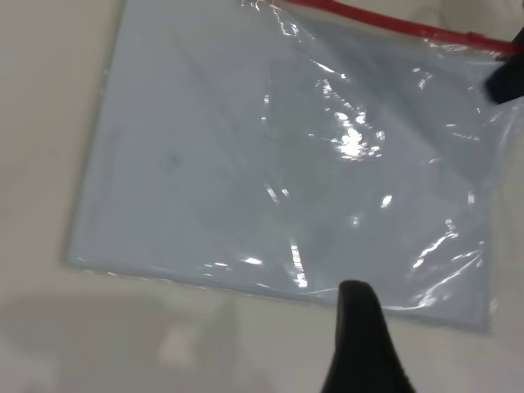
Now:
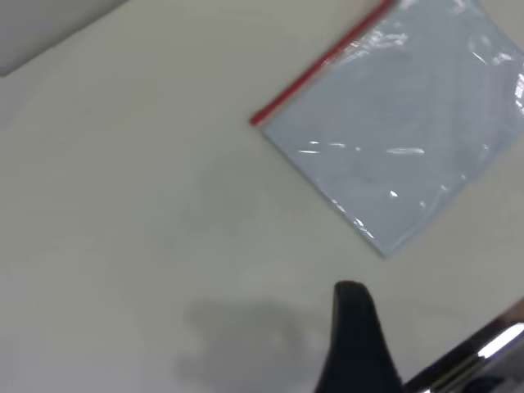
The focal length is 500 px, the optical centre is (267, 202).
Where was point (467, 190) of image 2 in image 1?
[496, 279]
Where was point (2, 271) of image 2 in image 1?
out of view
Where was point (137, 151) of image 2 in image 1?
out of view
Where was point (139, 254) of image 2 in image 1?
out of view
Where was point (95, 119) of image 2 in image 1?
out of view
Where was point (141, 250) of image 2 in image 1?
out of view
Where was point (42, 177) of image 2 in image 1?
out of view
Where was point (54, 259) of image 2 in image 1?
out of view
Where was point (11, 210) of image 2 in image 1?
out of view
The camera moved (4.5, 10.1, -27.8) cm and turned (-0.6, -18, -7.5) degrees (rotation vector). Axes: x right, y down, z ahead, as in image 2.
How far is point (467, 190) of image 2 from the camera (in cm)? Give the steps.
Match in image 1: (496, 279)
Lens distortion: small
With the camera's turn undone = (496, 279) rotated by (0.6, 18, 7.5) degrees = (709, 338)
Parallax in x = 709 − 467 = 242 px
Pixels from centre = 709 − 267 = 442 px
Depth = (focal length × move right − pixels from centre × move ahead) ÷ parallax = (500 × 4.5 − 442 × (-27.8)) ÷ 242 = (2250 − (-12287.6)) ÷ 242 = 14537.6 ÷ 242 = 60.1 cm
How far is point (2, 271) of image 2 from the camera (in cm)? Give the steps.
Match in image 1: out of view, so can't triangulate
Depth by eye ≈ 58.9 cm
